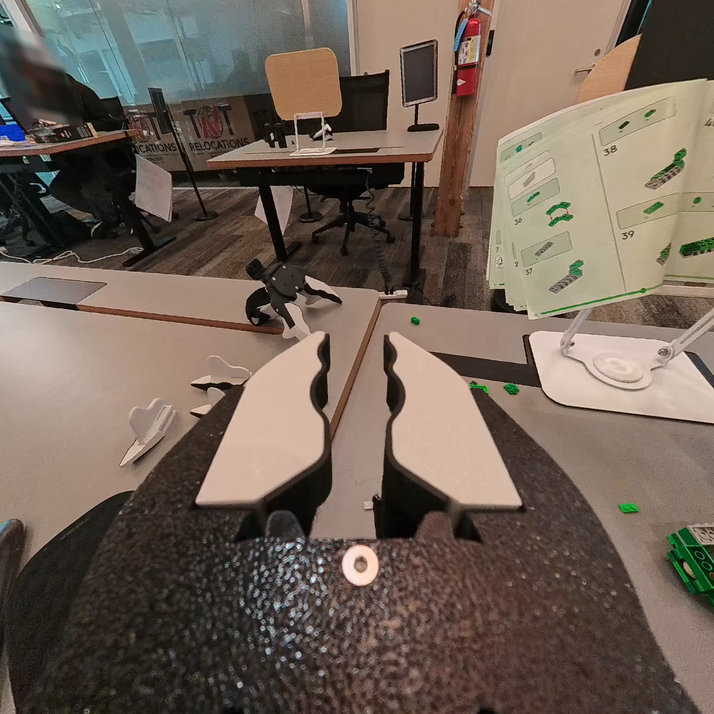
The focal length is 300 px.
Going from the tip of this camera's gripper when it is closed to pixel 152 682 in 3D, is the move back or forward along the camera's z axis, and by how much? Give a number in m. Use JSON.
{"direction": "back", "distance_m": 0.106}

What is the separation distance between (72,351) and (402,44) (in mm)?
3690

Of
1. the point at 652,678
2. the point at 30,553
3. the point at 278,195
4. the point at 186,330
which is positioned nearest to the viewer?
the point at 652,678

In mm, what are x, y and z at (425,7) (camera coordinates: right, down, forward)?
(580, -2955, 2534)

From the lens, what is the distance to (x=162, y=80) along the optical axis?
3.460 m

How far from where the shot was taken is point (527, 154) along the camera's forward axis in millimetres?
348

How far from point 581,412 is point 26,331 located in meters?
1.028

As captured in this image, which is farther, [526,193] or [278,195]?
[278,195]

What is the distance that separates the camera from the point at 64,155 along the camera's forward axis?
2.108m

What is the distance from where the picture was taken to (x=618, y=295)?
0.996ft

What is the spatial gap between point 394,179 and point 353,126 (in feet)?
3.570

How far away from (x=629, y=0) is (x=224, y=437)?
404.1 cm

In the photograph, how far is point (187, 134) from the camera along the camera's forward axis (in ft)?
12.519

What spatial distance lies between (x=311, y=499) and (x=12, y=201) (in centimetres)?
404.7

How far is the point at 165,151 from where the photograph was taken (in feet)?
13.164

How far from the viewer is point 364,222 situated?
2.460 m

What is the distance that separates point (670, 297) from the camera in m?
1.662

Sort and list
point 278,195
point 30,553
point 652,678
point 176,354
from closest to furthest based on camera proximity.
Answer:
point 652,678
point 30,553
point 176,354
point 278,195

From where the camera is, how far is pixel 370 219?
8.374 feet

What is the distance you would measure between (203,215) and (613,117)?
3.794 m

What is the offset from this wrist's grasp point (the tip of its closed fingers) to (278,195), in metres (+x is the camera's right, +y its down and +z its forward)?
(-0.593, -1.211, 2.113)

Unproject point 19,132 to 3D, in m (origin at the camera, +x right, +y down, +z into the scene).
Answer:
(-2.514, -1.670, 2.229)

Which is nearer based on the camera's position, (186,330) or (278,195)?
(186,330)

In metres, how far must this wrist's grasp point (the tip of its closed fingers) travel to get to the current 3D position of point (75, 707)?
0.124

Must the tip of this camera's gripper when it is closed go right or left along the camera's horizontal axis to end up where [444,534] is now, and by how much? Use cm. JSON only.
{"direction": "right", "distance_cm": 1.6}

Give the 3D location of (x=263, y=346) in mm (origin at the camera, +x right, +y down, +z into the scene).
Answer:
(-166, -19, 530)

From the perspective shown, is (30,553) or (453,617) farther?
(30,553)
